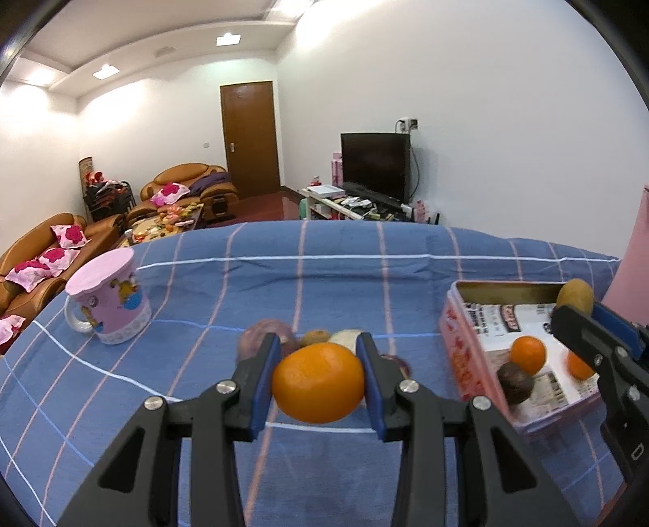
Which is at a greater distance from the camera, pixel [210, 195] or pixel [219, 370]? pixel [210, 195]
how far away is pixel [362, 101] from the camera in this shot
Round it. 1.64 m
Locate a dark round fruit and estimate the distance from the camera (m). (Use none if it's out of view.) [514, 383], 0.13 m
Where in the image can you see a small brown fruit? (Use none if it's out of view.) [316, 336]
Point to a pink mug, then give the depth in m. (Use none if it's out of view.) [106, 302], 0.19 m
